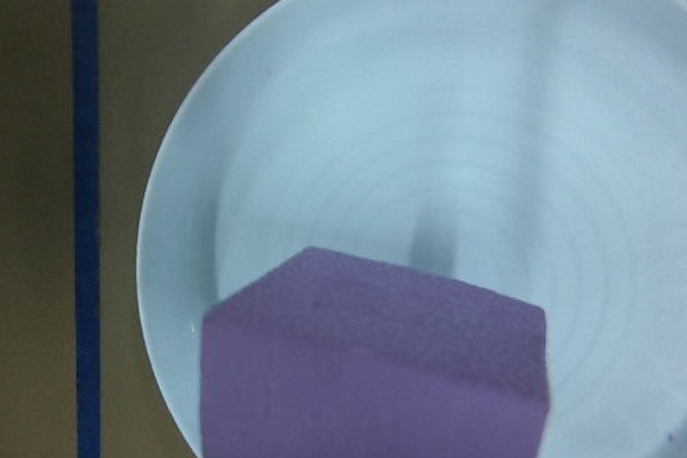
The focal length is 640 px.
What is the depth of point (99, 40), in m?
0.21
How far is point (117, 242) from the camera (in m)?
0.22
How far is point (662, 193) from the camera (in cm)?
17.3
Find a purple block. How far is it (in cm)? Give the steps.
Position in the image: (375, 390)
Opposite edges: (201, 414), (544, 414)
Size in the image = 544 - 201 = 343 px
Physical size ~ 6.2 cm
Depth = focal length * physical size / size in the image = 640 * 6.2 / 343 = 11.6 cm
